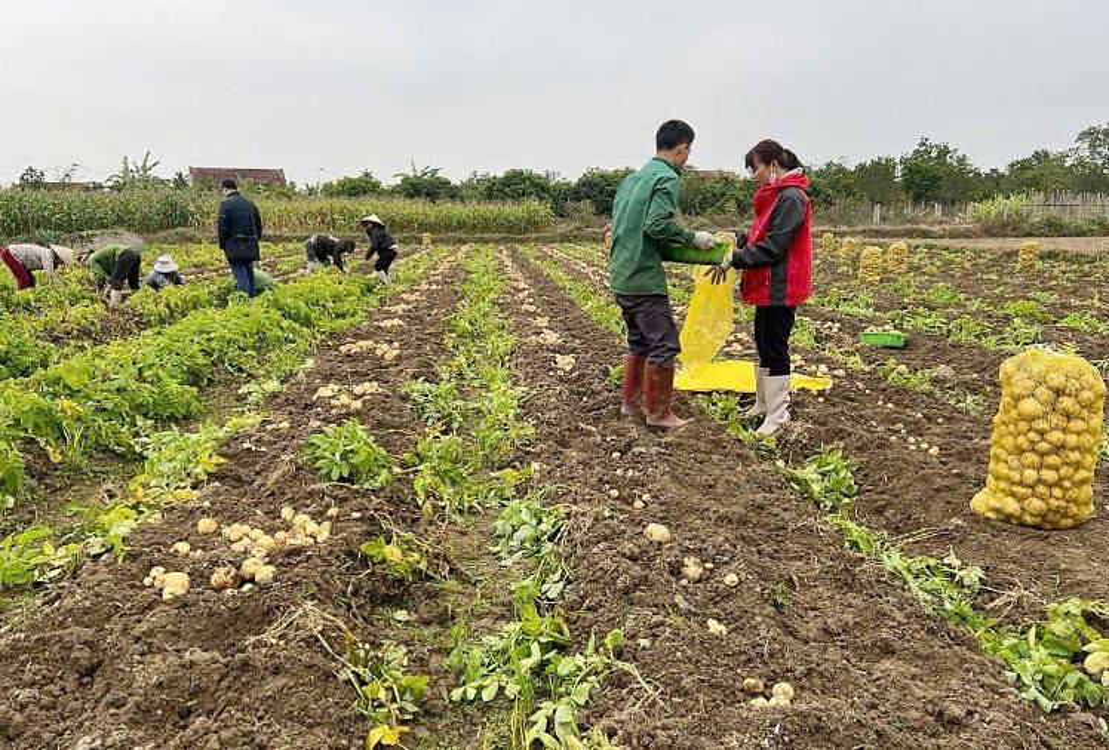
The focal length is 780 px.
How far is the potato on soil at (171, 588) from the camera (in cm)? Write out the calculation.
Endpoints: (153, 586), (190, 586)
True size: about 14.9 cm
Apparent size = 190 - 153 = 37 px
Distance from the camera = focal length * true size / apparent size = 780 * 14.9 / 37 = 314.1 cm
